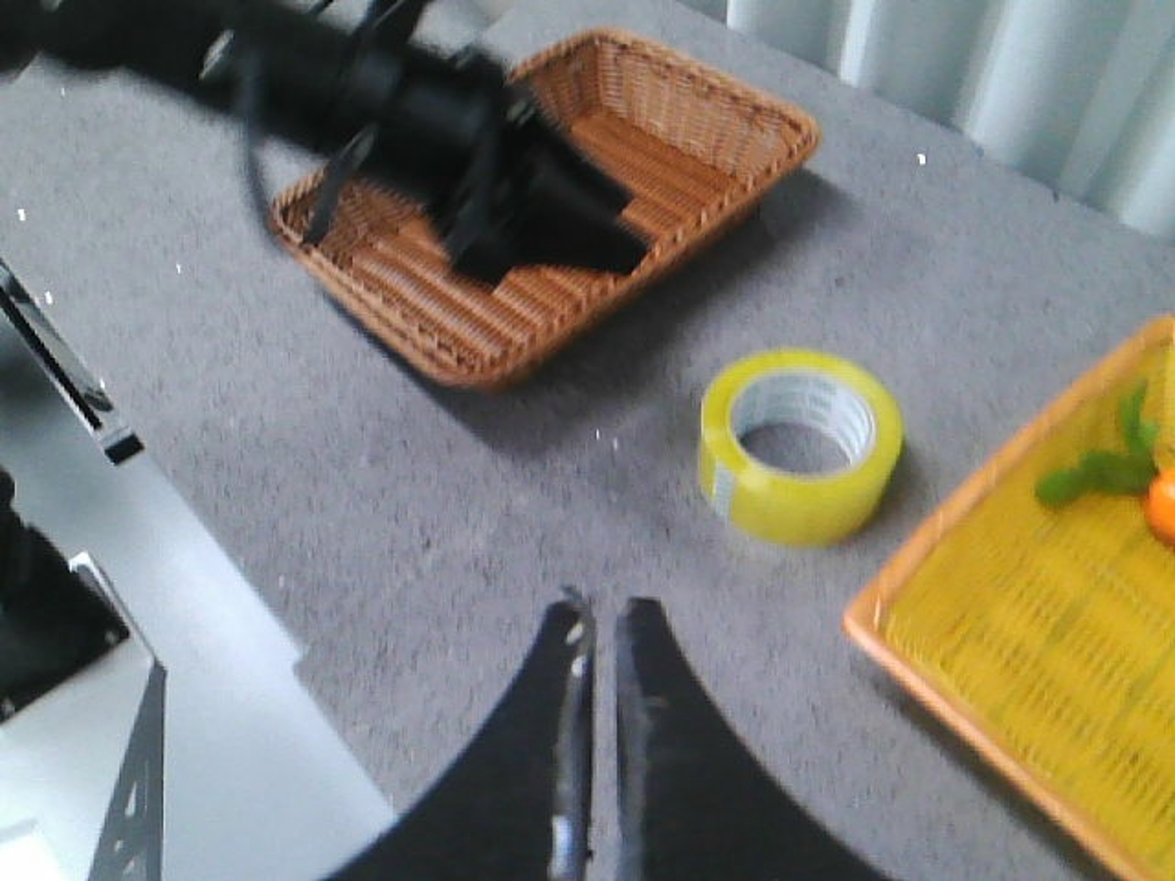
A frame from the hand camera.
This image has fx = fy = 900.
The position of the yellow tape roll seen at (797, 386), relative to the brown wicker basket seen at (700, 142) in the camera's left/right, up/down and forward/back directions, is 4.0 cm to the right, 19.7 cm down and 16.0 cm back.
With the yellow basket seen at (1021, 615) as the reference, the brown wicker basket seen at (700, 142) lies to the left in the picture.
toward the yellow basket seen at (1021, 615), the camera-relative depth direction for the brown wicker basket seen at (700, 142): closer
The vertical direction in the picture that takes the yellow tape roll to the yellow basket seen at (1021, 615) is down.
